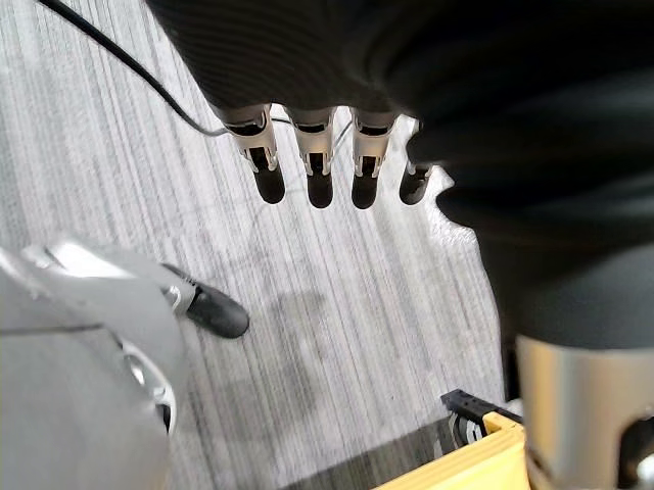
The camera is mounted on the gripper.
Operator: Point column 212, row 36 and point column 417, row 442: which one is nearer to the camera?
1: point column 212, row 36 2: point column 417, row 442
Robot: 1: point column 212, row 36
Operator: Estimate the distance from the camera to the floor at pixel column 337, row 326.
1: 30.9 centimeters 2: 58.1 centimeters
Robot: 2: 58.1 centimeters
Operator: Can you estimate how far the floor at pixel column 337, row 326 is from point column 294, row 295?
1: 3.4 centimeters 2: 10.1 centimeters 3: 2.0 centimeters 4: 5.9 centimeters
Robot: 2: 10.1 centimeters
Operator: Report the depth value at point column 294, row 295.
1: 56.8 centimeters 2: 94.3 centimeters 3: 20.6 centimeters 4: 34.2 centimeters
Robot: 1: 56.8 centimeters
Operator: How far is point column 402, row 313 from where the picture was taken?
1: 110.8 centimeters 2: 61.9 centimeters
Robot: 2: 61.9 centimeters
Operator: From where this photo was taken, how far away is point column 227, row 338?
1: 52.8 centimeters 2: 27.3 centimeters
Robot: 1: 52.8 centimeters
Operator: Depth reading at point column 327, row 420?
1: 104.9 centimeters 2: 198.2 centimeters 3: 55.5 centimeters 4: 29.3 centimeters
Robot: 3: 55.5 centimeters
